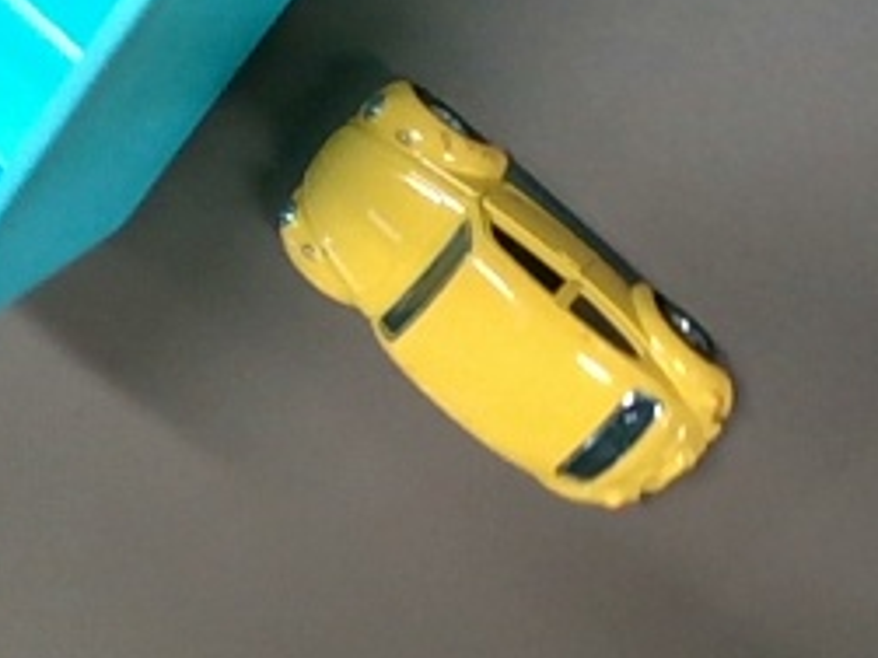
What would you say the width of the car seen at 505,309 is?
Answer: 5.1 cm
